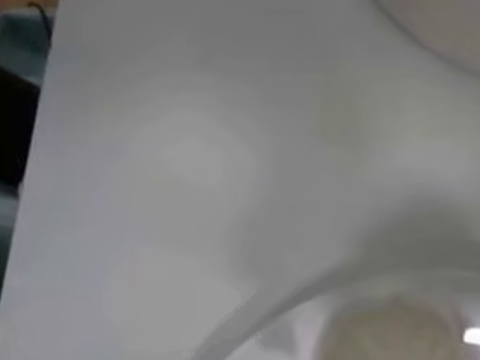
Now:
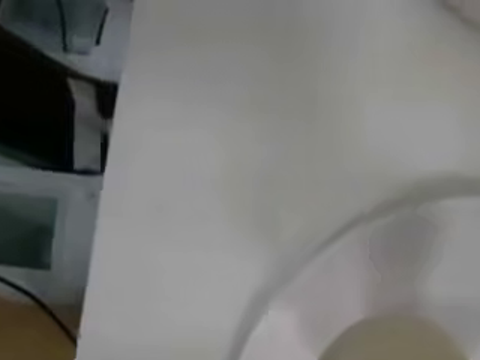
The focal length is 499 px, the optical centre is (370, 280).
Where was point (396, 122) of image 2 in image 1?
[349, 174]
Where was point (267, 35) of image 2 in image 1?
[202, 75]
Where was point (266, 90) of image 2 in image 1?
[199, 140]
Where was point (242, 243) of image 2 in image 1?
[165, 321]
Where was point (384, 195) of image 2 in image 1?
[333, 262]
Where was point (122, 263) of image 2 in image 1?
[27, 345]
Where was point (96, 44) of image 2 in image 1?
hidden
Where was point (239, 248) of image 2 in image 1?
[162, 326]
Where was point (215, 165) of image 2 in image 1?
[137, 229]
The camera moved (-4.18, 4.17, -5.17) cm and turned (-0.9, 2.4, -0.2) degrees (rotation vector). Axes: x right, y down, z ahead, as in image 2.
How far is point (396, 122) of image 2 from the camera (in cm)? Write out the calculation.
Match in image 1: (349, 174)
Lens distortion: small
Without the rotation = (349, 174) rotated by (0.9, -2.4, 0.2) degrees = (328, 165)
Disparity in x = 328 − 396 = -68 px
Pixels from centre = 328 − 370 = -42 px
Depth = (focal length × move right − pixels from centre × move ahead) ÷ disparity = (499 × (-4.18) − (-42) × (-5.17)) ÷ (-68) = (-2085.82 − 217.14) ÷ (-68) = -2302.96 ÷ (-68) = 33.9 cm
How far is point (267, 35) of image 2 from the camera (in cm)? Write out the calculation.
Match in image 1: (202, 75)
Lens distortion: small
Without the rotation = (202, 75) rotated by (0.9, -2.4, 0.2) degrees = (178, 62)
Disparity in x = 178 − 267 = -89 px
Pixels from centre = 178 − 370 = -192 px
Depth = (focal length × move right − pixels from centre × move ahead) ÷ disparity = (499 × (-4.18) − (-192) × (-5.17)) ÷ (-89) = (-2085.82 − 992.64) ÷ (-89) = -3078.46 ÷ (-89) = 34.6 cm
